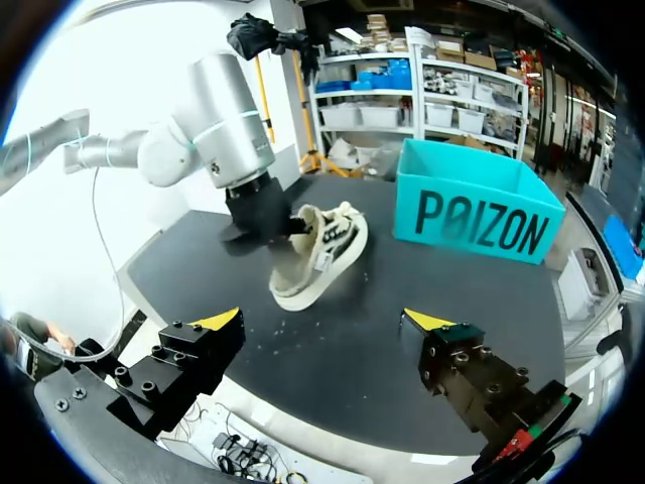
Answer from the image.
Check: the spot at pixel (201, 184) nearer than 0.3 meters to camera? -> No
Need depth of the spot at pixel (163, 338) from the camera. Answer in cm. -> About 6.2 centimeters.
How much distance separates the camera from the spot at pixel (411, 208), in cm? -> About 39.2 centimeters from the camera.
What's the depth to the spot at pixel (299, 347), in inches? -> About 11.7 inches.
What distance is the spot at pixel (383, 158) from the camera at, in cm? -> Close to 190.7 centimeters.
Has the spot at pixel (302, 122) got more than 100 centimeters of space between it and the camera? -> Yes
